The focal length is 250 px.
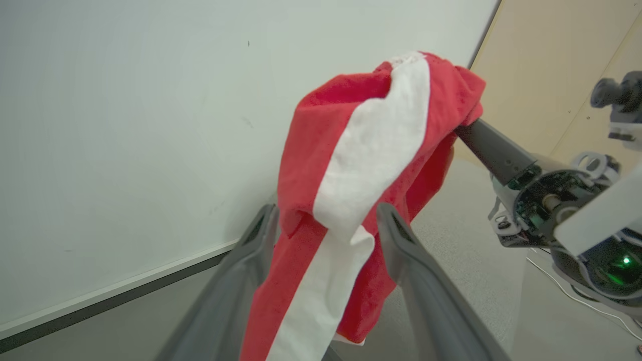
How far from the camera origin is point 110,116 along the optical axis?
0.384 metres

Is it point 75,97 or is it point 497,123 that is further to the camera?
point 497,123

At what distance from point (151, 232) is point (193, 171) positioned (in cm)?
16.5

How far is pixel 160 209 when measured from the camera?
524 mm

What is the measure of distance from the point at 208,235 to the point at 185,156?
0.248 meters

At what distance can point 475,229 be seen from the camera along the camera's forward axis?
0.587 meters

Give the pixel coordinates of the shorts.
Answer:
(351,166)

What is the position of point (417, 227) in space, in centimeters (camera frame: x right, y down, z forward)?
(20.9, 7.9, 53.2)

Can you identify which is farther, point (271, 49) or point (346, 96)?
point (271, 49)

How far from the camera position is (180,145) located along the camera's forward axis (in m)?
0.490

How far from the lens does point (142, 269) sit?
561 mm

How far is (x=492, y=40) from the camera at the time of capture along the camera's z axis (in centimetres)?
121.7

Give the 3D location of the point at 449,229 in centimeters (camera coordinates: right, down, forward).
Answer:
(29.3, 8.9, 55.7)

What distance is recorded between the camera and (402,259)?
78mm

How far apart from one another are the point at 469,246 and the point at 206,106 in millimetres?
630

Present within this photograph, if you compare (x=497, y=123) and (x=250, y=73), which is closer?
(x=250, y=73)

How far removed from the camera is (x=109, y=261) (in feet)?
1.618

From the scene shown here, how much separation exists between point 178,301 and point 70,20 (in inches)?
24.06
